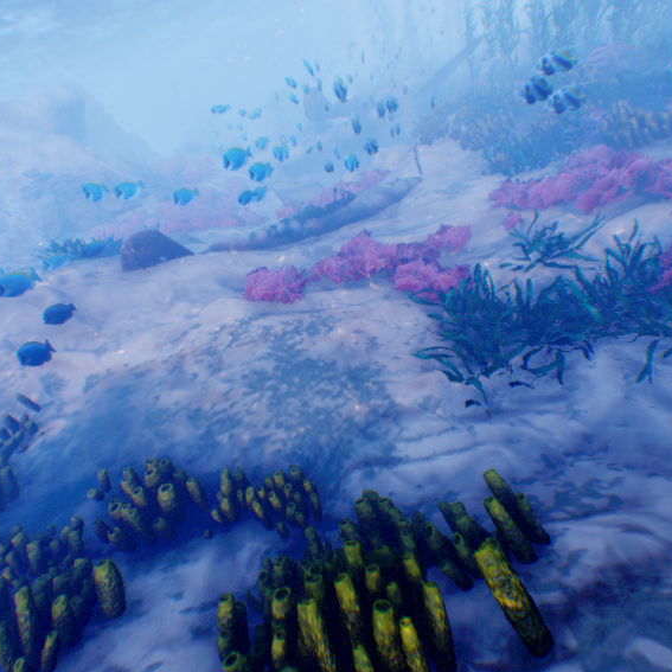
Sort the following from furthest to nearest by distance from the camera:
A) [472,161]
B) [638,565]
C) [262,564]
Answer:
[472,161] > [262,564] > [638,565]

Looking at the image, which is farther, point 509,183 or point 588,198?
point 509,183

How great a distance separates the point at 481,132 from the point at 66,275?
1450cm

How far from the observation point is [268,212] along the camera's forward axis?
20014mm

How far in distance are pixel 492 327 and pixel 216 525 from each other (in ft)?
18.2

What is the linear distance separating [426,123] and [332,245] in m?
9.41

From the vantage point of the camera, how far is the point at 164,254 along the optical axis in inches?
407

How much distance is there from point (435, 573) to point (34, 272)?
855 centimetres

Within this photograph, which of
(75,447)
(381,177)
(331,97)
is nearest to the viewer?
(75,447)

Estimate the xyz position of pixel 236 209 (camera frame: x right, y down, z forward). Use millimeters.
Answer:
(-5467, -6938, 20231)

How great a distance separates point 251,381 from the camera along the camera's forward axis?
6.96m

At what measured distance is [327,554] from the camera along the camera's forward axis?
12.0 feet

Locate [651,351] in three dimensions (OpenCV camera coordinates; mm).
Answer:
(4274, 198, 5339)

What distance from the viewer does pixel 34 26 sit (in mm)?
23786

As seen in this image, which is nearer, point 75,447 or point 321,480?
point 321,480

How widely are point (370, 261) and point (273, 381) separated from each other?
3967 mm

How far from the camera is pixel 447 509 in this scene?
3984 millimetres

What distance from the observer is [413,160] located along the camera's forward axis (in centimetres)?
1568

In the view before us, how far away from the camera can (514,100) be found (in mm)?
14006

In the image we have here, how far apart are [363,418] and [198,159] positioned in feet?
83.5

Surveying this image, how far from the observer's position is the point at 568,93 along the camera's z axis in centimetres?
817

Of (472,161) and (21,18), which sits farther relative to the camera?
(21,18)

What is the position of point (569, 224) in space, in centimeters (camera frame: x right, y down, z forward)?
(519, -250, 858)
